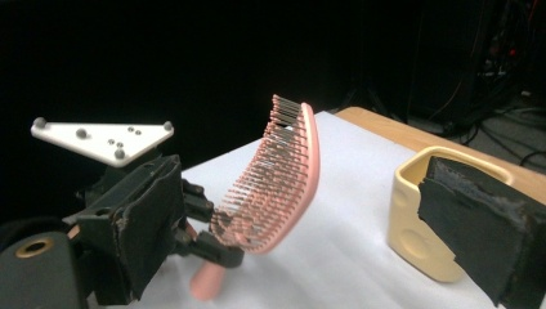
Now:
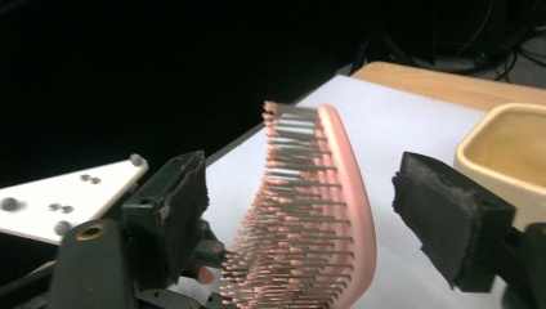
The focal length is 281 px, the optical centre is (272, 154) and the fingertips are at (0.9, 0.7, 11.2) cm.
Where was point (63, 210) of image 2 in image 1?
[117, 145]
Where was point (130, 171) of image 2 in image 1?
[161, 133]
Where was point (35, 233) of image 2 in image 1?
[100, 154]
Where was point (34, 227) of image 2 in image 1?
[98, 151]
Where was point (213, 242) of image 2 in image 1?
[205, 201]
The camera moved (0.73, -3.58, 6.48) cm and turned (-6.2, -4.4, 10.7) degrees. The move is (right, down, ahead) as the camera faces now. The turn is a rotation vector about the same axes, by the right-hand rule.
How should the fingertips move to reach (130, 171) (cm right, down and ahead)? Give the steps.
Same point in image 1: (161, 133)
Lens distortion: small
Without the rotation = (161, 133) rotated by (6.2, 4.4, -10.7) degrees = (179, 122)
Shift in x = 179 - 130 = 49 px
Pixels from centre = 179 - 272 = -93 px
Depth = (focal length · move right - pixels from centre · move ahead) / shift = (281 · 0.73 - (-93) · 6.48) / 49 = (205.13 - (-602.64)) / 49 = 807.77 / 49 = 16.5 cm
Right of the camera = (x - centre x) · depth / focal length = (130 - 272) · 16.5 / 281 = -8.3 cm
Down from the camera = (y - centre y) · depth / focal length = (171 - 154) · 16.5 / 281 = 1.0 cm
Offset = (right, down, depth) - fingertips = (-8.3, 1.0, 16.5) - (0.9, 0.7, 11.2) = (-9.2, 0.3, 5.3) cm
Is that point where the fingertips would close? no
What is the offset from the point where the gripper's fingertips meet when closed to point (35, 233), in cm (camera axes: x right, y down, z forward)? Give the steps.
Same point in image 1: (100, 154)
Lens distortion: small
Without the rotation = (100, 154) rotated by (6.2, 4.4, -10.7) degrees = (128, 153)
Shift in x = 128 - 35 = 93 px
Pixels from centre = 128 - 272 = -144 px
Depth = (focal length · move right - pixels from centre · move ahead) / shift = (281 · 0.73 - (-144) · 6.48) / 93 = (205.13 - (-933.12)) / 93 = 1138.25 / 93 = 12.2 cm
Right of the camera = (x - centre x) · depth / focal length = (35 - 272) · 12.2 / 281 = -10.3 cm
Down from the camera = (y - centre y) · depth / focal length = (233 - 154) · 12.2 / 281 = 3.4 cm
Offset = (right, down, depth) - fingertips = (-10.3, 3.4, 12.2) - (0.9, 0.7, 11.2) = (-11.2, 2.7, 1.0) cm
Is that point where the fingertips would close? no
